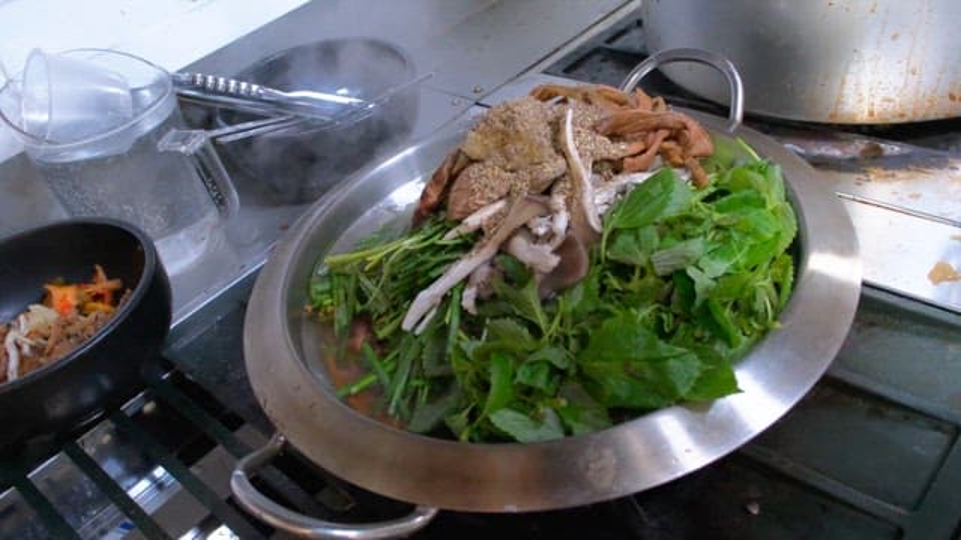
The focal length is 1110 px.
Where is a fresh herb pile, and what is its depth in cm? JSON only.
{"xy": [589, 330], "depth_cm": 59.8}
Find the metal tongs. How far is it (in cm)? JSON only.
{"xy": [280, 104], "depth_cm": 80.8}
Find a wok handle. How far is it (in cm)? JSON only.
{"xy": [697, 59], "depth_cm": 73.7}
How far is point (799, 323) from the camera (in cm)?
58.3
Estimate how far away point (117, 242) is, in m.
0.725
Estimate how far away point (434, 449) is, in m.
0.558
